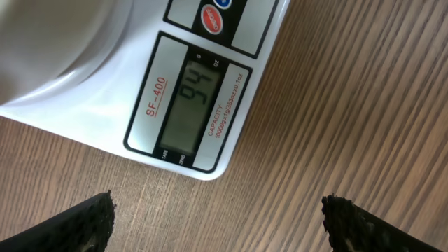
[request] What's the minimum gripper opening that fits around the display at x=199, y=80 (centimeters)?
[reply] About 2.0 centimeters.
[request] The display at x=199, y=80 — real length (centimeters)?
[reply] About 5.1 centimeters.
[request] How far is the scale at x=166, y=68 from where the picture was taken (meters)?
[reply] About 0.124 meters.
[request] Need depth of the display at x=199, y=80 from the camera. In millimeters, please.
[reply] About 128 millimeters.
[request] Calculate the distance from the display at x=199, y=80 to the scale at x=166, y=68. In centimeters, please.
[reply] About 1.9 centimeters.
